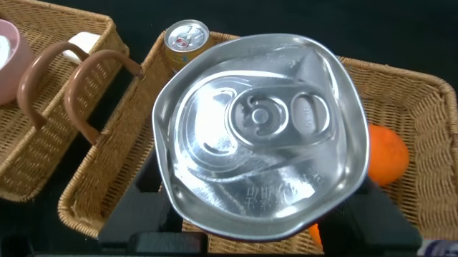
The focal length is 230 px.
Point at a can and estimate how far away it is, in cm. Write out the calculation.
Position in the image: (187, 38)
Edge pixels: (166, 54), (205, 25)
Apparent size = √((205 − 166)² + (54 − 25)²) = 49 px
Actual size ≈ 6.5 cm
Distance = focal length × actual size ÷ apparent size = 230 × 6.5 ÷ 49 = 30.5 cm
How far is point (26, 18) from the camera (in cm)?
44.5
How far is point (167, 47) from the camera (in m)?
0.300
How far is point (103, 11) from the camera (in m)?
0.488
